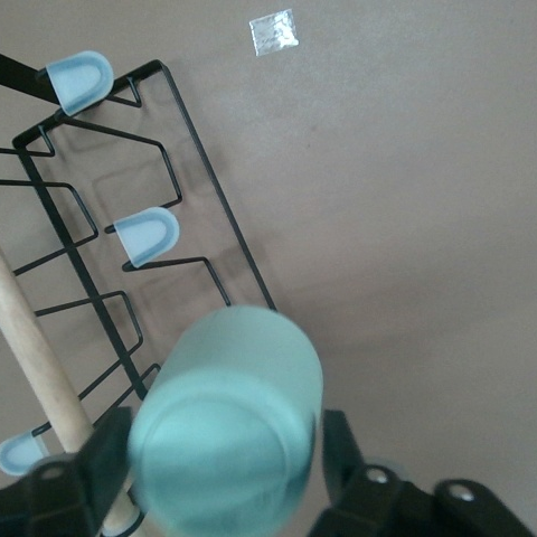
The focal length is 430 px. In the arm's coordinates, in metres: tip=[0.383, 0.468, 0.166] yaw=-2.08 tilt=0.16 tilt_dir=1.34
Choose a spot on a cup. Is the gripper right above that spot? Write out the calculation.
Cup: at (228, 432)
Going straight down, the gripper lands at: (230, 427)
Offset right in the picture ~ 0.006 m
Offset up in the picture ~ 0.015 m
Picture right, in the arm's axes = (cos(yaw), sin(yaw)) = (cos(-2.08), sin(-2.08)) = (-0.487, -0.873)
Picture up, in the arm's axes = (-sin(yaw), cos(yaw)) = (0.873, -0.487)
Move = offset right * picture right + offset up * picture up = 0.006 * (-0.487, -0.873) + 0.015 * (0.873, -0.487) = (0.010, -0.013) m
New position = tip + move = (0.383, 0.468) + (0.010, -0.013) = (0.393, 0.455) m
Length of the move = sqrt(0.010**2 + (-0.013)**2) = 0.016 m
Lined up (within 0.02 m)? 0.016 < 0.02, so yes
